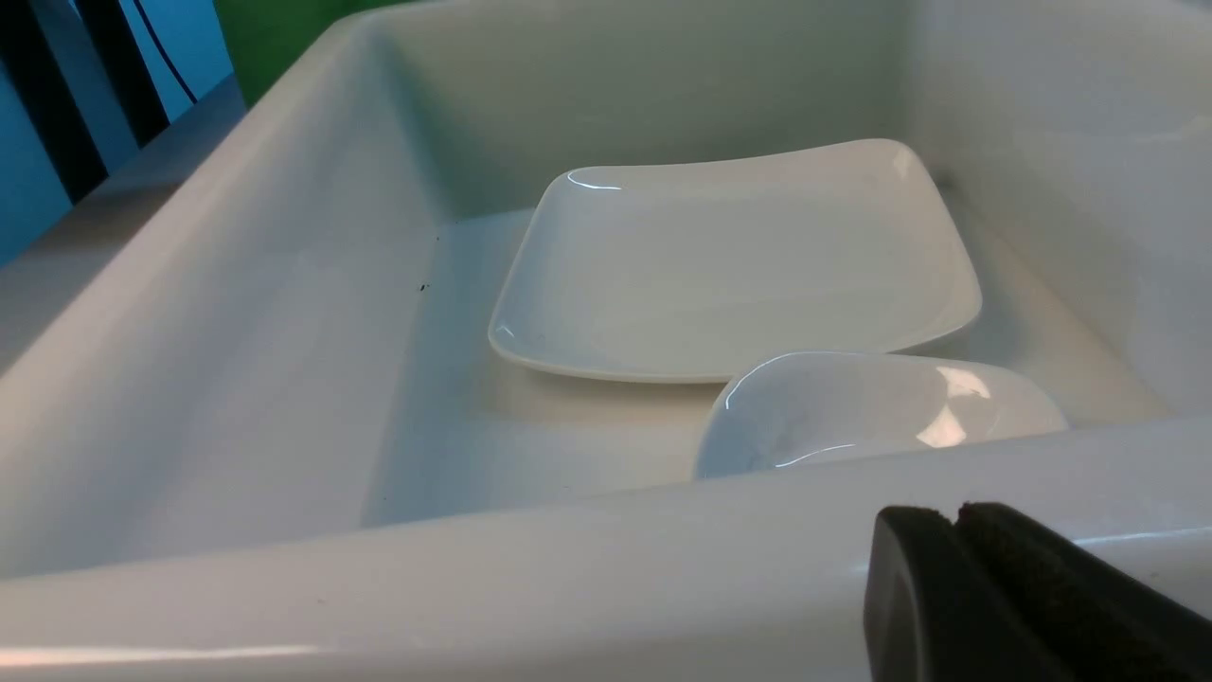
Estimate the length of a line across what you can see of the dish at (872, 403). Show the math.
Physical size ≈ 11.9 cm
Edge pixels: (710, 421), (1028, 379)
Apparent size = √((1028 - 710)² + (421 - 379)²) = 321 px
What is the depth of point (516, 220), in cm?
57.9
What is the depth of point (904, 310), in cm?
42.9
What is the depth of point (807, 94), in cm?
56.6
